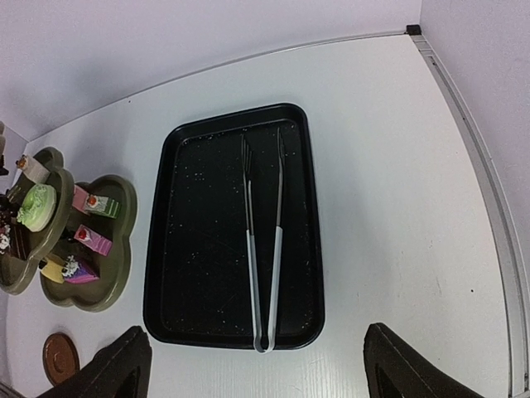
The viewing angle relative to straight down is 28°.
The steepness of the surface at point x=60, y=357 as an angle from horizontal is 2°.
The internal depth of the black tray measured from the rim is 2.2 centimeters.
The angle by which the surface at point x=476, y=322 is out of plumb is 90°.
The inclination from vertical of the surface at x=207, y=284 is 89°.
